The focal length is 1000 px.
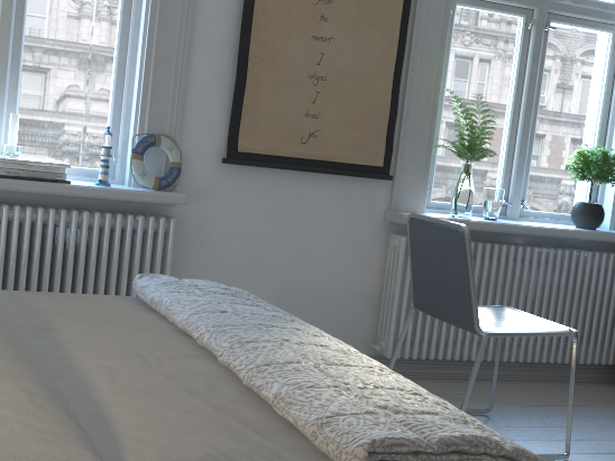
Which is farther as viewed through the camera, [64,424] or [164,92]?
[164,92]

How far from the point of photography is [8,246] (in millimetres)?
3814

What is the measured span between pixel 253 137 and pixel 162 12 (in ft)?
2.06

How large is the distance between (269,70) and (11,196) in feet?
3.82

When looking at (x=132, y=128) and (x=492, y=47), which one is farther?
(x=492, y=47)

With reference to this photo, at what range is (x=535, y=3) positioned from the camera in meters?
4.71

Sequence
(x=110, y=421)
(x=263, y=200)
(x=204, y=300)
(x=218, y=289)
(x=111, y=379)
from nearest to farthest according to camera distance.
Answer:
(x=110, y=421) → (x=111, y=379) → (x=204, y=300) → (x=218, y=289) → (x=263, y=200)

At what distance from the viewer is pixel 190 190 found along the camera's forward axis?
4.10 meters

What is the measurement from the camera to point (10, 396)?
146 centimetres

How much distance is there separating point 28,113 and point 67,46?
31 cm

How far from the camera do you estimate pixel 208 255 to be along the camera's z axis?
417 centimetres

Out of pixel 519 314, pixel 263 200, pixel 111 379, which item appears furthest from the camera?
pixel 263 200

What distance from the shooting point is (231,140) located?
13.5ft

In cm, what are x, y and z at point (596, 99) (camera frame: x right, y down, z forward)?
(143, -65, 497)

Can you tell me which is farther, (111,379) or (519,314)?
(519,314)

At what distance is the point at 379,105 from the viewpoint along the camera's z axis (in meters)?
4.34

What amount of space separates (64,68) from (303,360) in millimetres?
2488

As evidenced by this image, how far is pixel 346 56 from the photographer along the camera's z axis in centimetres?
425

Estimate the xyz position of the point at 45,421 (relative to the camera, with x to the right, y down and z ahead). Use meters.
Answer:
(-0.37, 0.27, 1.41)

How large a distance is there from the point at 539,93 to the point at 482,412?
1.64m

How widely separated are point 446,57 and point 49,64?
5.87ft

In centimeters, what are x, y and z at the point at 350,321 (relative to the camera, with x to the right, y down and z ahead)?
(19, 41, 446)

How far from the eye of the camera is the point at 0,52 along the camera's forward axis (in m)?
3.82
